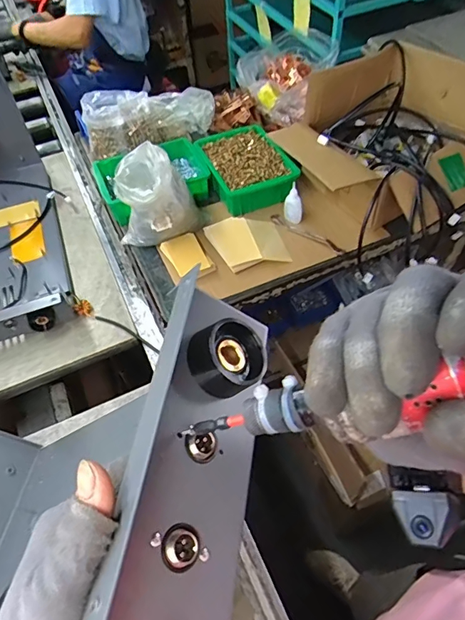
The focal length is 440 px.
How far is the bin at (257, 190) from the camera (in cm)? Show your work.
Endpoints: (233, 129), (269, 207)
Actual size ≈ 21.0 cm
Size in pixels = √((269 − 233)² + (207 − 129)²) = 86 px
Depth = focal length × actual size / size in pixels = 440 × 21.0 / 86 = 107.4 cm
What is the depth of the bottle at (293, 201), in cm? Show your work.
Endpoints: (293, 182), (293, 224)
Actual size ≈ 9.4 cm
Size in pixels = 224 − 182 = 42 px
Depth = focal length × actual size / size in pixels = 440 × 9.4 / 42 = 98.5 cm
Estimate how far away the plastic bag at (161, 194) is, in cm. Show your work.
Endpoints: (148, 141), (148, 247)
Actual size ≈ 22.0 cm
Size in pixels = 247 − 141 = 106 px
Depth = focal length × actual size / size in pixels = 440 × 22.0 / 106 = 91.3 cm
